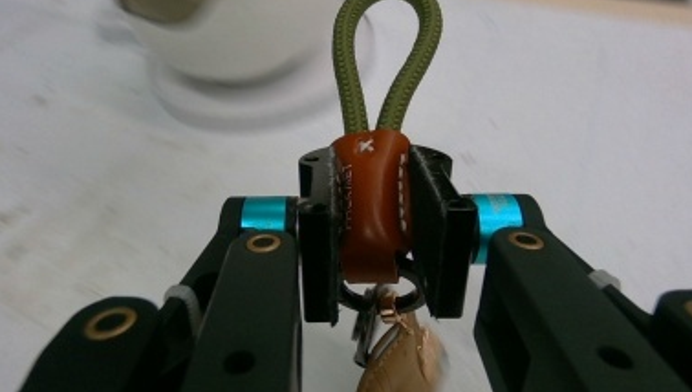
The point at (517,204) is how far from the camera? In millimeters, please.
90

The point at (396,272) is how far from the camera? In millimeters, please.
103

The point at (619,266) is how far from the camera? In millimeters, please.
178

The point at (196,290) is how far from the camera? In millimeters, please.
75

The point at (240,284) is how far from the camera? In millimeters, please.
64

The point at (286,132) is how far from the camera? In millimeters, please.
251

